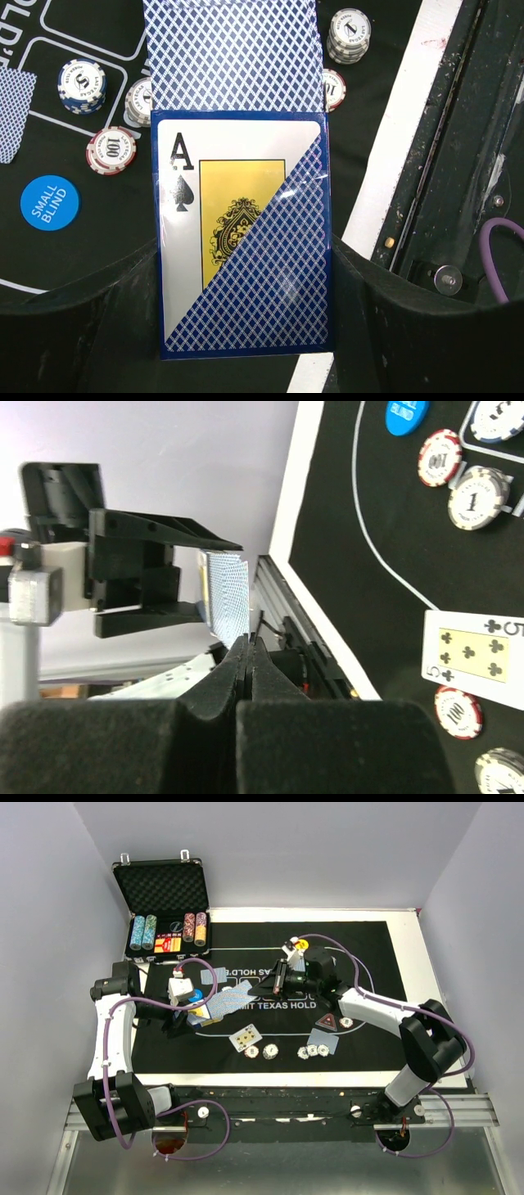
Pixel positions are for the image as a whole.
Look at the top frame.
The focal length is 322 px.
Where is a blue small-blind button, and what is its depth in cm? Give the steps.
Pixel: (50, 203)
Endpoints: (20, 203), (79, 203)
Size in the image = 79 - 20 = 59 px
Actual size ≈ 5.1 cm
Depth = focal length · actual size / size in the image = 322 · 5.1 / 59 = 27.8 cm
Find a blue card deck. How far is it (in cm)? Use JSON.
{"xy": [241, 237], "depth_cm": 11.6}
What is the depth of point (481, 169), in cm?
33.3
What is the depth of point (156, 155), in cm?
11.3
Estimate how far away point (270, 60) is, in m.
0.121
